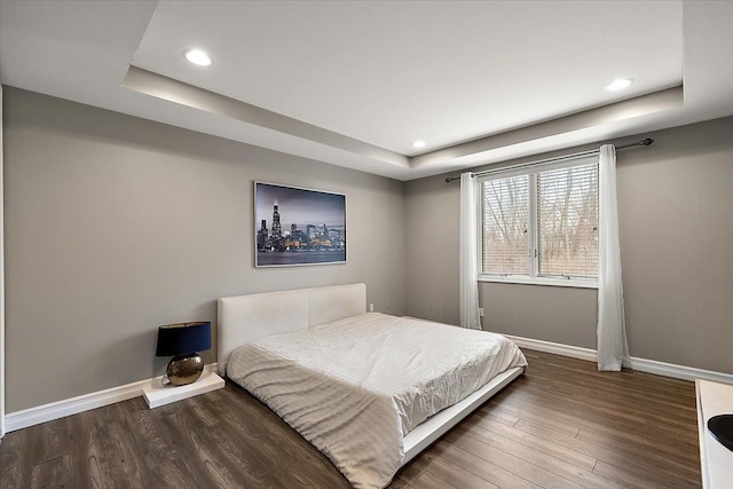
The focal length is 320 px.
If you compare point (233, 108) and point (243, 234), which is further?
point (243, 234)

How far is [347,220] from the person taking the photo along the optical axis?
178 inches

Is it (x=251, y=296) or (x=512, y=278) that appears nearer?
(x=251, y=296)

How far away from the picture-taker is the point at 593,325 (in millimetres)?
3586

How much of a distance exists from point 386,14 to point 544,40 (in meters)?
1.04

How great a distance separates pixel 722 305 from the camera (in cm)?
290

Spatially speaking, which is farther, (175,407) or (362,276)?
(362,276)

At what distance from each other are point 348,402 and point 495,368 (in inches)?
60.9

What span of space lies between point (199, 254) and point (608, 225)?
4.18m

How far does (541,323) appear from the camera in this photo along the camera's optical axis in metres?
3.97

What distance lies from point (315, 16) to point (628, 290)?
384 cm

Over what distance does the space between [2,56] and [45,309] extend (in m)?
1.67

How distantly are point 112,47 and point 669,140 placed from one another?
15.2 ft

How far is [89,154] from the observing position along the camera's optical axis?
8.43 feet

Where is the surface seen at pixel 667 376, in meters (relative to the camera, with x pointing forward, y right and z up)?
(3.12, 2.92, -1.28)

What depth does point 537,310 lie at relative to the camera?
13.1ft

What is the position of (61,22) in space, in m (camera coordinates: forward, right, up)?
(1.65, -1.57, 1.14)

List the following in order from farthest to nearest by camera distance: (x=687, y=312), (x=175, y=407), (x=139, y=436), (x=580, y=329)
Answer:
(x=580, y=329) → (x=687, y=312) → (x=175, y=407) → (x=139, y=436)

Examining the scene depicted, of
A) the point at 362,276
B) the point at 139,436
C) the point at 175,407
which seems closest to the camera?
the point at 139,436

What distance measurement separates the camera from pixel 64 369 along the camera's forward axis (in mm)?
2428

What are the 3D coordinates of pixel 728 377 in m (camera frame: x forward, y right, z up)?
(2.85, 3.21, -1.18)

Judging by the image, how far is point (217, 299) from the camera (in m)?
3.23

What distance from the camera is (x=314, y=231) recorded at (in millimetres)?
4090
